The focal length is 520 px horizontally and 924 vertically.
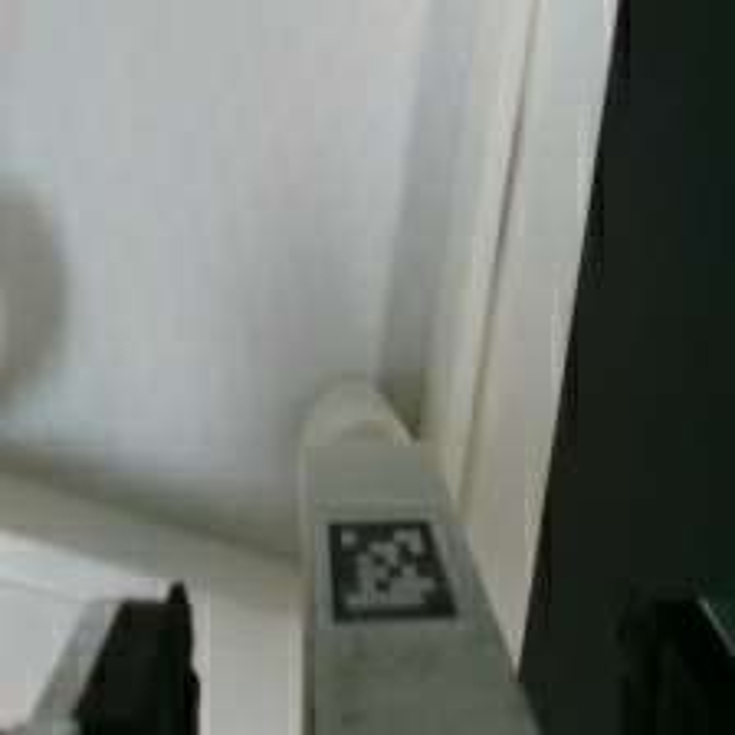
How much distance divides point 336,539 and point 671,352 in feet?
0.452

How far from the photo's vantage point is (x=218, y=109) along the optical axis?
147mm

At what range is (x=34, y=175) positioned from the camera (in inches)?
5.50

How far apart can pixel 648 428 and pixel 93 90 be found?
0.598 ft

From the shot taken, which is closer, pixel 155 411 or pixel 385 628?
pixel 385 628

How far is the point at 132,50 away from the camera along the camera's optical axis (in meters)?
0.142

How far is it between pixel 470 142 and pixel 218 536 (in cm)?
9.8

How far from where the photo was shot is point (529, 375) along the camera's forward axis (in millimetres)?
138

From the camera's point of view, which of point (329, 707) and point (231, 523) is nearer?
point (329, 707)

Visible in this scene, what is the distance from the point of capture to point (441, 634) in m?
0.080

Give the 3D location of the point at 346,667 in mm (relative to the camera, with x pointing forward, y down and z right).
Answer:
(74, 25, -4)

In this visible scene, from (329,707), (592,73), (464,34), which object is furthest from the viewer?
(464,34)

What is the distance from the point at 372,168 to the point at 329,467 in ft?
0.204

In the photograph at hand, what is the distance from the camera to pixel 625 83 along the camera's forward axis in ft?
0.556

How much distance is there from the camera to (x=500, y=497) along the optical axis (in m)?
0.139

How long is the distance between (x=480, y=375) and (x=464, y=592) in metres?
0.054

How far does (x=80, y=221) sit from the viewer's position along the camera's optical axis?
14.2cm

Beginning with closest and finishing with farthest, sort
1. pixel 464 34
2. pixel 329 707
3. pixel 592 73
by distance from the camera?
pixel 329 707
pixel 592 73
pixel 464 34

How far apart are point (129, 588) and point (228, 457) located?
0.113ft

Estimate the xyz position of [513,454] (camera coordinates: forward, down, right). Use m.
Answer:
(0.138, 0.014, 0.038)

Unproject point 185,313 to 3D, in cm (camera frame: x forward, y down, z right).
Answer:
(14.9, -0.8, -5.4)

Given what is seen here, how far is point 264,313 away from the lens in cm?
15.2
